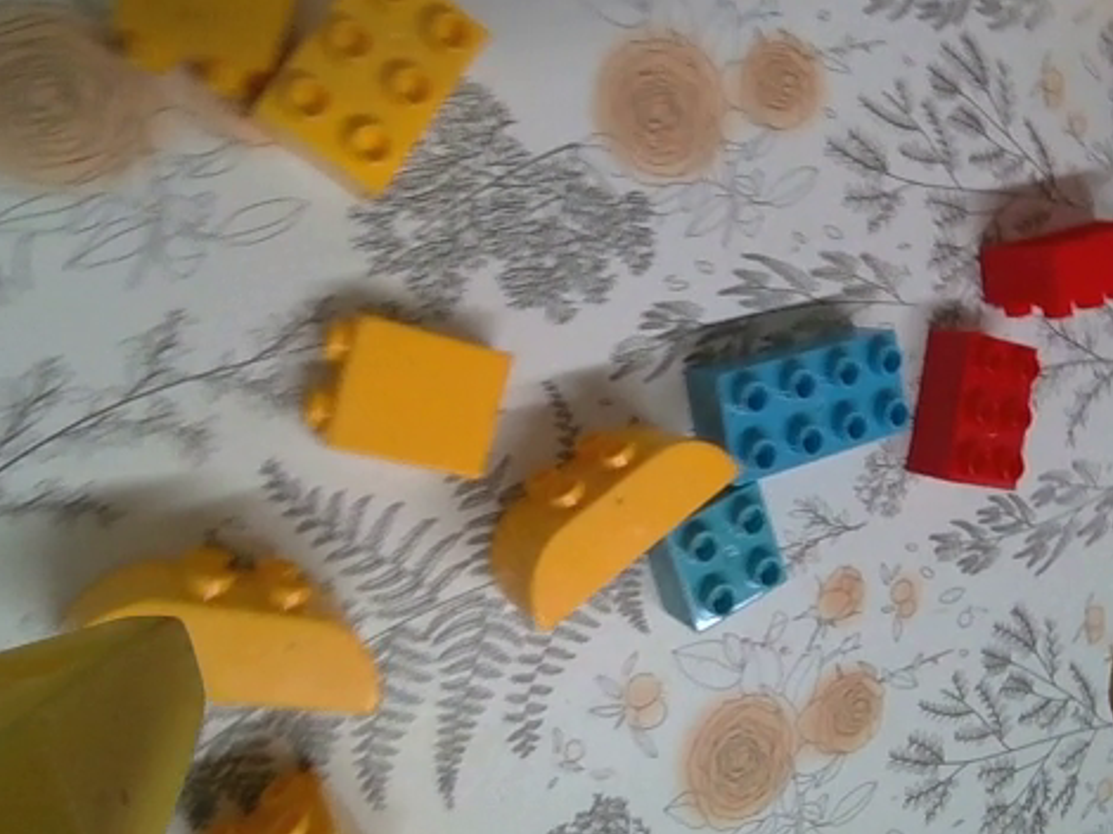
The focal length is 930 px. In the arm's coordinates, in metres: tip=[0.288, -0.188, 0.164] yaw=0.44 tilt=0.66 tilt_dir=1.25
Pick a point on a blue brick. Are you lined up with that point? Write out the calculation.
Blue brick: at (801, 401)
Where the gripper would land if it went straight down: (364, 465)
Error right in the picture ≈ 0.113 m
Error up in the picture ≈ 0.011 m
Picture right, in the arm's axes = (cos(yaw), sin(yaw)) = (cos(0.44), sin(0.44)) = (0.905, 0.426)
Picture up, in the arm's axes = (-sin(yaw), cos(yaw)) = (-0.426, 0.905)
Move = error right * picture right + error up * picture up = 0.113 * (0.905, 0.426) + 0.011 * (-0.426, 0.905) = (0.098, 0.058) m
Target = tip + move = (0.288, -0.188) + (0.098, 0.058) = (0.386, -0.130) m
Distance to move = sqrt(0.098^2 + 0.058^2) = 0.114 m
Lined up (within 0.02 m)? 0.114 >= 0.02, so no
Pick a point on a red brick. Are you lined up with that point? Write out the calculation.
Red brick: at (976, 406)
Where the gripper would land if it went straight down: (364, 465)
Error right in the picture ≈ 0.182 m
Error up in the picture ≈ 0.005 m
Picture right, in the arm's axes = (cos(yaw), sin(yaw)) = (cos(0.44), sin(0.44)) = (0.905, 0.426)
Picture up, in the arm's axes = (-sin(yaw), cos(yaw)) = (-0.426, 0.905)
Move = error right * picture right + error up * picture up = 0.182 * (0.905, 0.426) + 0.005 * (-0.426, 0.905) = (0.163, 0.082) m
Target = tip + move = (0.288, -0.188) + (0.163, 0.082) = (0.451, -0.106) m
Distance to move = sqrt(0.163^2 + 0.082^2) = 0.182 m
Lined up (within 0.02 m)? 0.182 >= 0.02, so no
